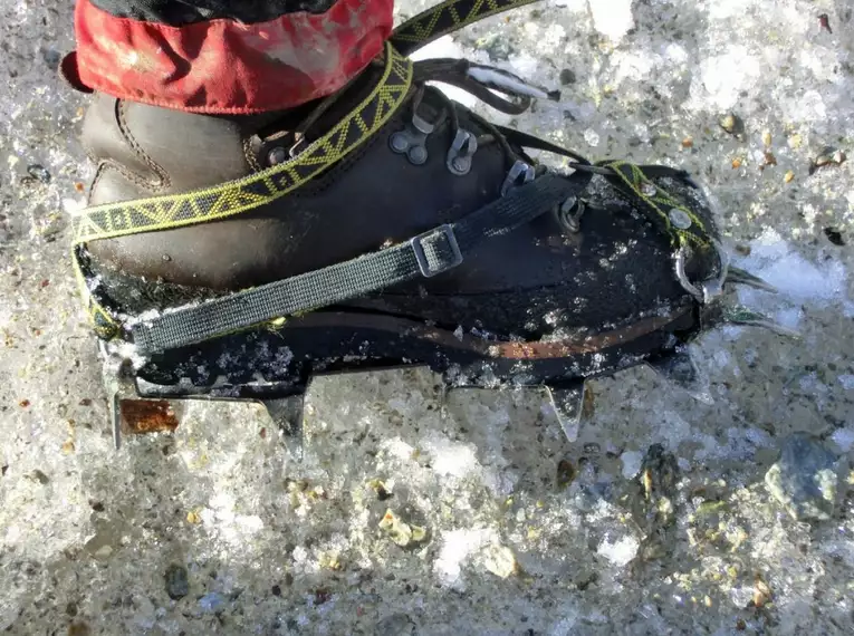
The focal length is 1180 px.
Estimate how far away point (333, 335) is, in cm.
57.3
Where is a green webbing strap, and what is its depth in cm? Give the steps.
Pixel: (355, 270)
Edge pixels: (137, 347), (589, 176)
Size in pixels = sqrt((589 - 137)^2 + (347 - 176)^2) = 483 px
True size: about 21.9 cm
Depth = focal length * true size / size in pixels = 1180 * 21.9 / 483 = 53.5 cm
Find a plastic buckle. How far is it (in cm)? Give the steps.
Pixel: (423, 256)
Edge pixels: (419, 268), (453, 233)
Size in pixels = sqrt((453 - 419)^2 + (268 - 233)^2) = 49 px
True size: about 2.2 cm
Depth = focal length * true size / size in pixels = 1180 * 2.2 / 49 = 53.0 cm
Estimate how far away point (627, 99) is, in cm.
74.6
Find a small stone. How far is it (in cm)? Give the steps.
Pixel: (805, 479)
Edge pixels: (795, 434), (814, 519)
Size in pixels = sqrt((814 - 795)^2 + (519 - 434)^2) = 87 px
True size: about 5.0 cm
Depth = focal length * true size / size in pixels = 1180 * 5.0 / 87 = 67.8 cm
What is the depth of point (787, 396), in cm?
70.4
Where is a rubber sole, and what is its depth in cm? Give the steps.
Pixel: (403, 349)
Edge pixels: (135, 372), (693, 327)
Size in pixels = sqrt((693 - 135)^2 + (372 - 327)^2) = 560 px
True size: about 27.7 cm
Depth = focal length * true size / size in pixels = 1180 * 27.7 / 560 = 58.4 cm
